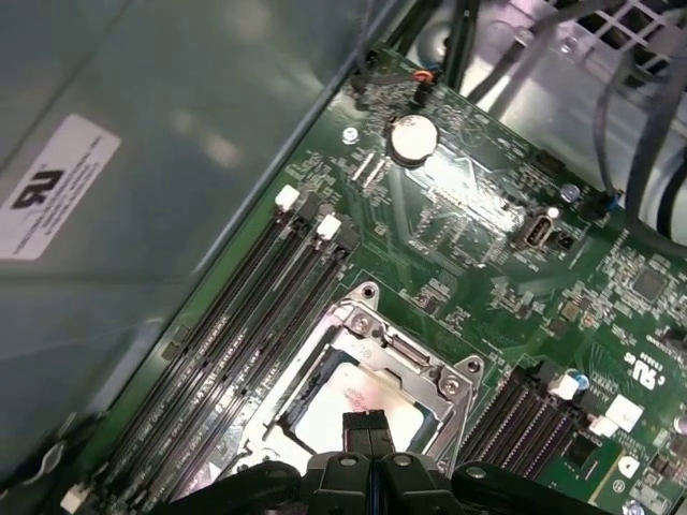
Depth check: which is nearer the camera, the spot at (85, 16) or the spot at (456, 178)? Reply in plain English.
Out of the spot at (85, 16) and the spot at (456, 178), closest to the camera is the spot at (85, 16).
Along the viewing direction, how far away is the spot at (456, 46) in centimeters? Reply in plain English.
From the viewpoint of this photo, the spot at (456, 46) is 19.8 centimetres away.
How far is the spot at (306, 496) from me, looking through this camera in centimeters? Reply in plain English.
From the lens, the spot at (306, 496) is about 9.7 centimetres away.
Which object, the spot at (487, 320) or the spot at (50, 152), has more distance to the camera? Reply in plain English.
For the spot at (487, 320) versus the spot at (50, 152), the deeper object is the spot at (487, 320).
How far off is the spot at (334, 53) from whoever took this picture in centimeters? Reply in plain English.
The spot at (334, 53) is at a depth of 16.4 centimetres.
